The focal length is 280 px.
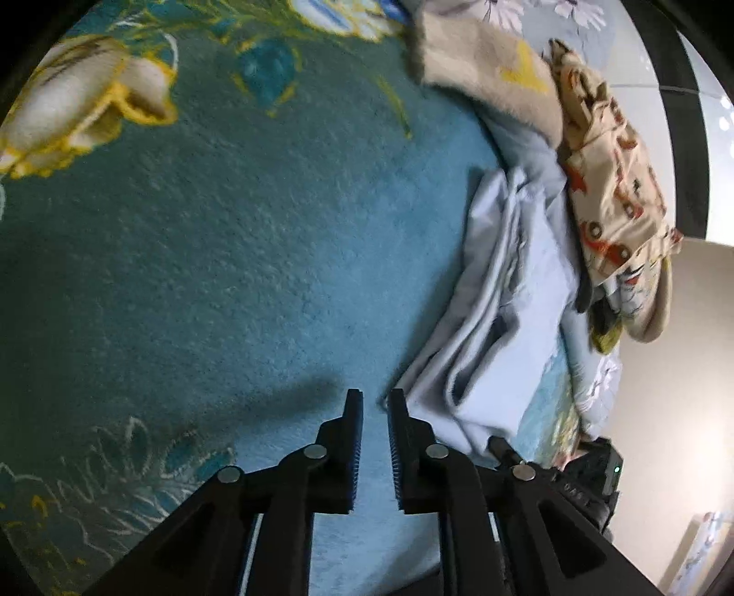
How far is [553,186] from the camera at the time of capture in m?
0.231

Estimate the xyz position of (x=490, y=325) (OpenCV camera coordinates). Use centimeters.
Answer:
(8.5, 0.6, 18.7)

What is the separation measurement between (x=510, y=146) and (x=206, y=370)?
295 mm

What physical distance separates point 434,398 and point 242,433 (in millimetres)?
114

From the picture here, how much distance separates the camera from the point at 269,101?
10.1cm

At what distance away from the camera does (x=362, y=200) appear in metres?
0.141

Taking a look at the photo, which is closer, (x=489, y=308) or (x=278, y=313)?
(x=278, y=313)

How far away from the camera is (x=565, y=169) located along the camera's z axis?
0.751ft

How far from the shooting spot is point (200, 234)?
0.095 metres

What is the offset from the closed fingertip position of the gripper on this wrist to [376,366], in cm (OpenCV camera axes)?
(0.5, -0.7, 2.8)

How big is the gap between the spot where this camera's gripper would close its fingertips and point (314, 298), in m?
0.050

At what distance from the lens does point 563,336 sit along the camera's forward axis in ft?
1.346

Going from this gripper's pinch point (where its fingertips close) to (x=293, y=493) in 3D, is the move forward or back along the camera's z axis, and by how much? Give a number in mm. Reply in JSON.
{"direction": "back", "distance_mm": 70}

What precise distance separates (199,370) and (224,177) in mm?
81

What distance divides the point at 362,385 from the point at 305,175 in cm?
11.3

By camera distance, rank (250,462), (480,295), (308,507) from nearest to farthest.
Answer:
1. (308,507)
2. (250,462)
3. (480,295)

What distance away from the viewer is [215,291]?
10.2 centimetres

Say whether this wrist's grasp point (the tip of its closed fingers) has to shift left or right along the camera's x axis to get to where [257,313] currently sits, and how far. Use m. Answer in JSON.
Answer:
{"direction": "left", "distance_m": 0.047}

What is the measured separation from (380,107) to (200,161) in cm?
11.6

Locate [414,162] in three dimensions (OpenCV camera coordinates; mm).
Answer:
(29, -100, 162)

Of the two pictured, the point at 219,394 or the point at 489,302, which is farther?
the point at 489,302

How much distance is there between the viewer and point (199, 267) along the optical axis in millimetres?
97

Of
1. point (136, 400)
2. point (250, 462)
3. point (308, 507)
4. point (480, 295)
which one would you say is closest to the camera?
point (308, 507)

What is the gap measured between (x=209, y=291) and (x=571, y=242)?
36.9 cm

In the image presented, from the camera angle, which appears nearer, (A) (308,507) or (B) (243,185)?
(A) (308,507)

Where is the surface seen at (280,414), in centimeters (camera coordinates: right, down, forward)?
(-4.2, 4.6, 12.5)

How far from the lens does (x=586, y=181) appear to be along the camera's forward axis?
0.730 ft
